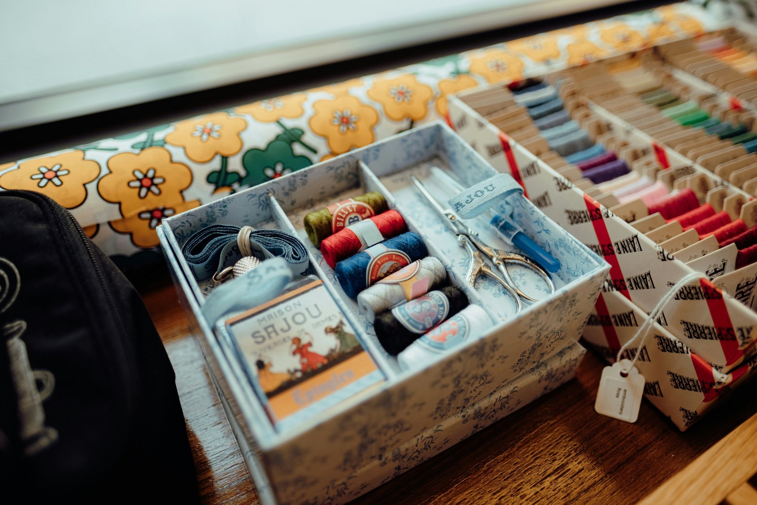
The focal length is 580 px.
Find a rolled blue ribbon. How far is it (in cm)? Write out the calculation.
Location: (227, 250)
Edges: (181, 250), (306, 250)
Size in the image = 306 - 181 = 125 px
Actual size ≈ 6.2 cm
Distance = focal length · actual size / size in the image = 580 · 6.2 / 125 = 28.8 cm
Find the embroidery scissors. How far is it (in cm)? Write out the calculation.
Location: (486, 251)
Edges: (410, 177), (537, 300)
Size in the image = √((537 - 410)² + (300 - 177)²) = 177 px
Actual size ≈ 9.4 cm
Distance = focal length · actual size / size in the image = 580 · 9.4 / 177 = 30.8 cm
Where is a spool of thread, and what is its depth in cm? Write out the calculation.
Location: (446, 337)
Edges: (399, 363), (486, 313)
Size in the image = √((486 - 399)² + (363 - 313)²) = 100 px
Actual size ≈ 4.5 cm
Distance = focal length · actual size / size in the image = 580 · 4.5 / 100 = 26.1 cm
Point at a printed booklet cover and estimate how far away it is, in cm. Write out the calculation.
Location: (301, 352)
Edges: (246, 311), (357, 391)
Size in the image = √((357 - 246)² + (391 - 311)²) = 137 px
Actual size ≈ 5.9 cm
Distance = focal length · actual size / size in the image = 580 · 5.9 / 137 = 25.0 cm
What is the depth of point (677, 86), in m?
0.434
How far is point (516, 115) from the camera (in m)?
0.391
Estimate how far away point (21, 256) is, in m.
0.243
